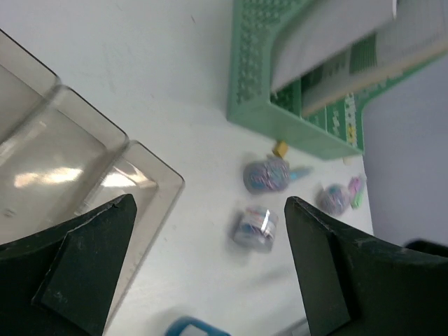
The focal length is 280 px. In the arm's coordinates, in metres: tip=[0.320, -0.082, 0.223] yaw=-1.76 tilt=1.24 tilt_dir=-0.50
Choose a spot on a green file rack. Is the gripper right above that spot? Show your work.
Green file rack: at (253, 70)
Where the gripper would land: (90, 218)
Offset right in the image ~ 0.198 m
Offset up in the image ~ 0.237 m
Image right, in the arm's axes = (cos(yaw), sin(yaw)) = (cos(-1.76), sin(-1.76)) = (-0.188, -0.982)
Image up, in the arm's axes = (-sin(yaw), cos(yaw)) = (0.982, -0.188)
Move = offset right * image right + offset up * image up = 0.198 * (-0.188, -0.982) + 0.237 * (0.982, -0.188) = (0.196, -0.239) m
Target = tip + move = (0.320, -0.082) + (0.196, -0.239) = (0.516, -0.321) m
Distance to move = sqrt(0.196**2 + (-0.239)**2) = 0.309 m
Lined up (within 0.02 m)? 0.309 >= 0.02, so no
